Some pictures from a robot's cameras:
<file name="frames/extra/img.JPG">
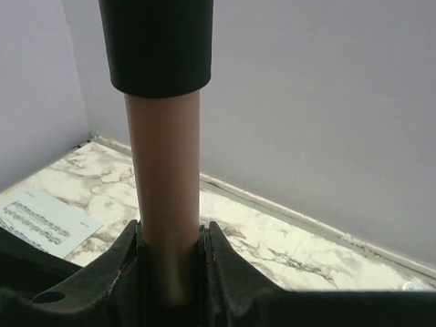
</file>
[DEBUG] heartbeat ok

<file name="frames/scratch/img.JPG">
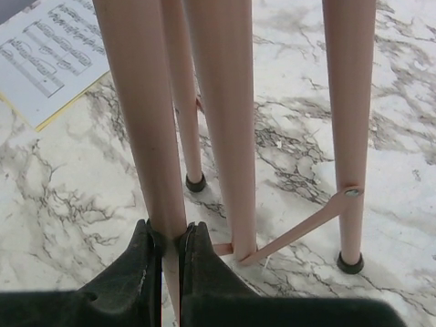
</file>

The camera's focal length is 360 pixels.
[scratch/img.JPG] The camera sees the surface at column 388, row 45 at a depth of 42.5 cm.
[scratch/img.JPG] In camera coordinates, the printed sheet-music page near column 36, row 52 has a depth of 49.1 cm.
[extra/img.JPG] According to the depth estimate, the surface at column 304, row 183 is 60.9 cm from the camera.
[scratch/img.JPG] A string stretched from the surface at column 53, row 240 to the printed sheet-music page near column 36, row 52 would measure 29.1 cm.
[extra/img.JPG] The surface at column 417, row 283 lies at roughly 52.1 cm from the camera.
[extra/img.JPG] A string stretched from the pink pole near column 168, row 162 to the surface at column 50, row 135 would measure 77.0 cm.
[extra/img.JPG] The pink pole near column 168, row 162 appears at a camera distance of 9.0 cm.
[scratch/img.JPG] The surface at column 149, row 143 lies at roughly 10.2 cm from the camera.
